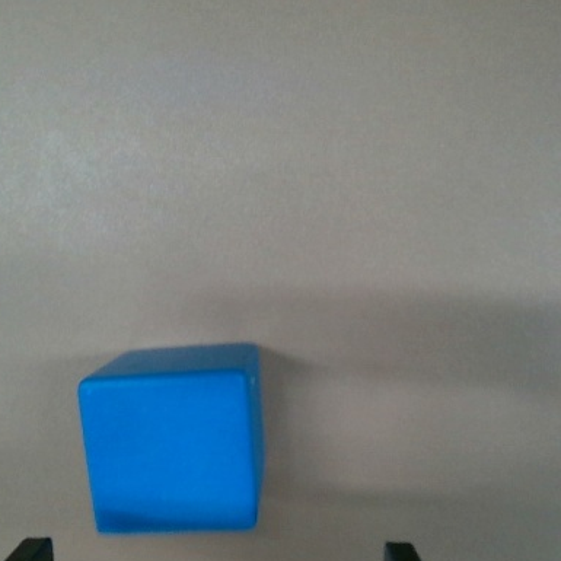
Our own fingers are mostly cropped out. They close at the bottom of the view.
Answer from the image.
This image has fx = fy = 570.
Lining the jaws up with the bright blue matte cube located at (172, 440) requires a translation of 1.4 centimeters left and 3.4 centimeters up.
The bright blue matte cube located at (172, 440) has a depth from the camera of 16.1 centimeters.
